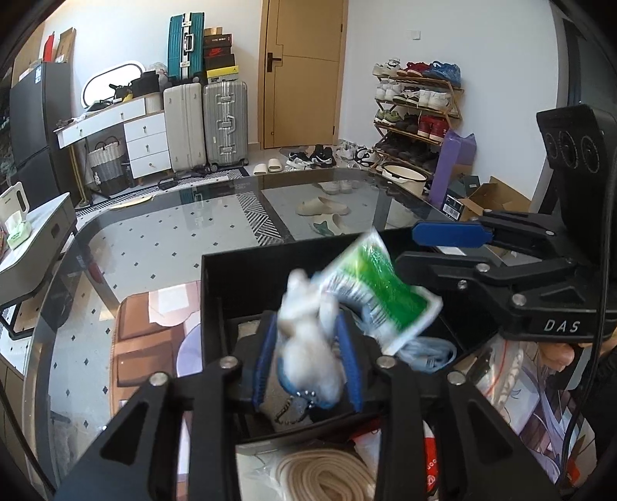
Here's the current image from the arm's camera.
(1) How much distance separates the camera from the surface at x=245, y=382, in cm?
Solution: 7 centimetres
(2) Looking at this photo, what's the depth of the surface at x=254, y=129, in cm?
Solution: 213 centimetres
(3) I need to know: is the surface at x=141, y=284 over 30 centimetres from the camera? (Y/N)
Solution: N
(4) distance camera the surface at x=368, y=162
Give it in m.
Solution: 1.87 metres
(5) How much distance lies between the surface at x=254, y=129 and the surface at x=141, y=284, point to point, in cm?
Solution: 235 centimetres
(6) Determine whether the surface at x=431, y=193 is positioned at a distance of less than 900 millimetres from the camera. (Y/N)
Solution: N
